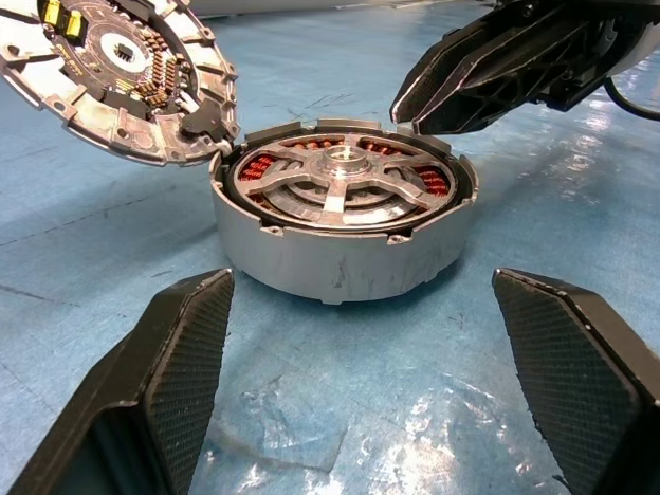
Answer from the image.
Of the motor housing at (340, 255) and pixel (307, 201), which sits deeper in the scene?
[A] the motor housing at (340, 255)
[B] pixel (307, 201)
B
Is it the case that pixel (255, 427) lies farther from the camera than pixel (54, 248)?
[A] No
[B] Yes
A
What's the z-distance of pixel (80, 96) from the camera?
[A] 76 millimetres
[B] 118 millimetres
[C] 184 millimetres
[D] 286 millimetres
B
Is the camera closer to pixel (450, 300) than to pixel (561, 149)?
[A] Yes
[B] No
A
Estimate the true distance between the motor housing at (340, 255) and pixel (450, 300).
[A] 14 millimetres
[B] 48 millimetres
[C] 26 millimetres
B
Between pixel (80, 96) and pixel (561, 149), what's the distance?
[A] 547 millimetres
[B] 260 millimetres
B
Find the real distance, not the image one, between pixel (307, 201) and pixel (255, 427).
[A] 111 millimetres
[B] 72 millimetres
B
